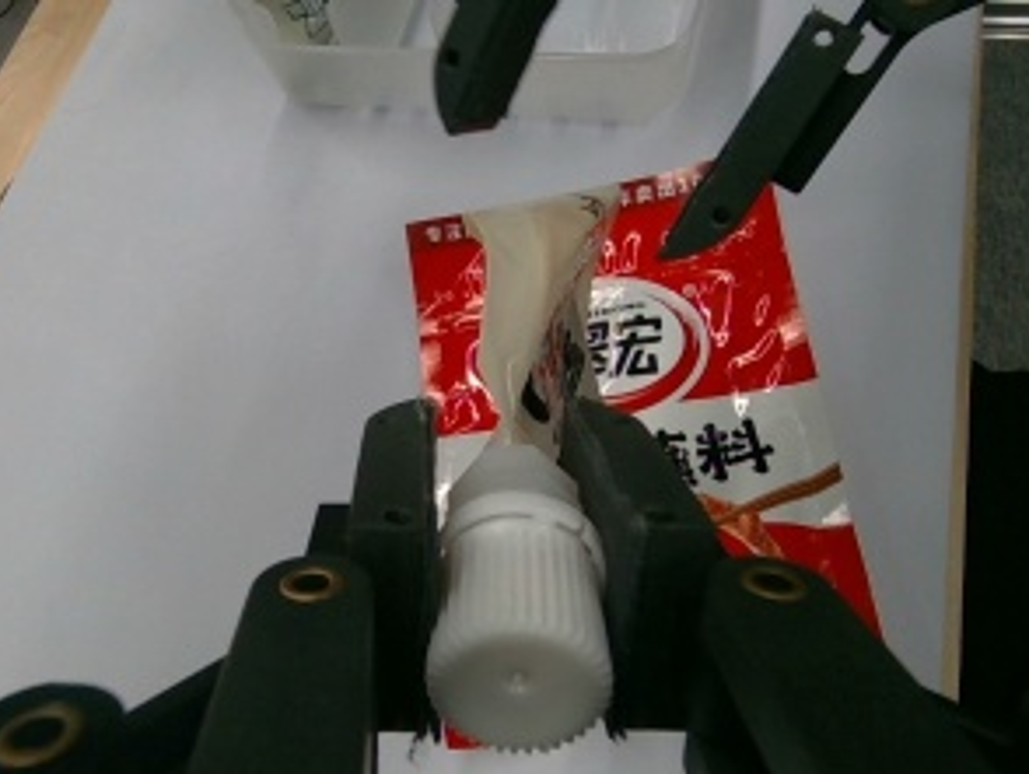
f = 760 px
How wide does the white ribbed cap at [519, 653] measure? Somewhere near 1.7 centimeters.
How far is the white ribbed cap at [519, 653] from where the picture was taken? It's roughly 7.8 centimeters from the lens.
